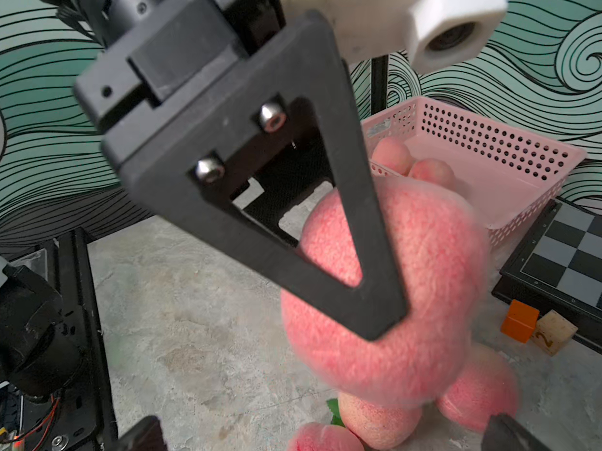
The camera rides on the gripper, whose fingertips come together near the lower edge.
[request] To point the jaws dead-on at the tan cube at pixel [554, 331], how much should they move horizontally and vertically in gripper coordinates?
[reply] right by 255 millimeters; down by 148 millimeters
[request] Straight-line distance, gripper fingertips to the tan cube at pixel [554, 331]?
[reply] 367 millimeters
